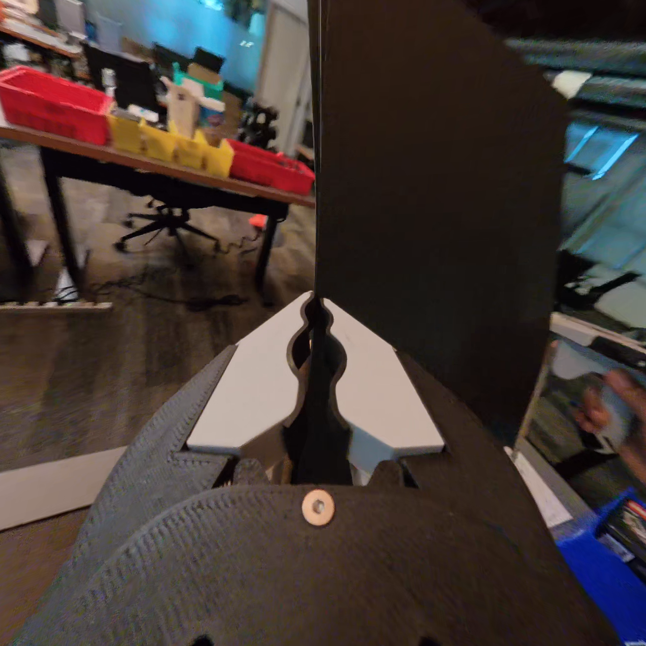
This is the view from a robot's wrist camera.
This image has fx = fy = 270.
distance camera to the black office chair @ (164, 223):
1879 mm.
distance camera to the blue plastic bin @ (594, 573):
408 mm.
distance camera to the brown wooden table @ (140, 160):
996 mm.
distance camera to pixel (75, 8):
2915 mm.
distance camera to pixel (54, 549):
279 mm.
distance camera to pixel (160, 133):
1018 mm.
